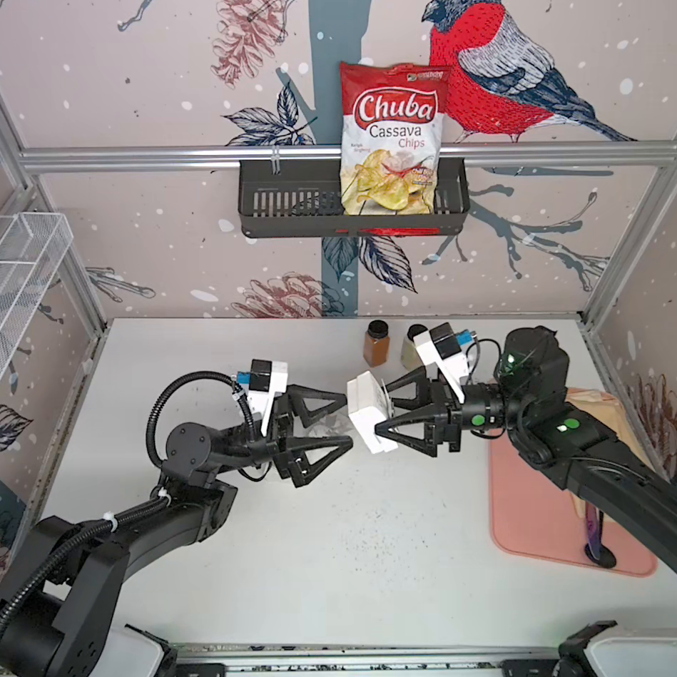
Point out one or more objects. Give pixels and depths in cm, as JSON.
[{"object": "orange spice jar", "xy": [377, 335], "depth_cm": 107.3}]
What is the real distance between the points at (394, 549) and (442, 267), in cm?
62.6
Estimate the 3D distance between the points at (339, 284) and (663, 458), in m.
0.756
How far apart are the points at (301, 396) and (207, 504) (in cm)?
18.7
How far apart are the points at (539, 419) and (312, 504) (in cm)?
47.2
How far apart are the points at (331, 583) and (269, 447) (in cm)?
34.7
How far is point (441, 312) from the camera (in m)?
1.250
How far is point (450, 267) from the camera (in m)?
1.176
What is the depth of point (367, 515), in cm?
92.1
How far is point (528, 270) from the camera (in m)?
1.176
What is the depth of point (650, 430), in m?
1.066
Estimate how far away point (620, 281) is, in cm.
115.8
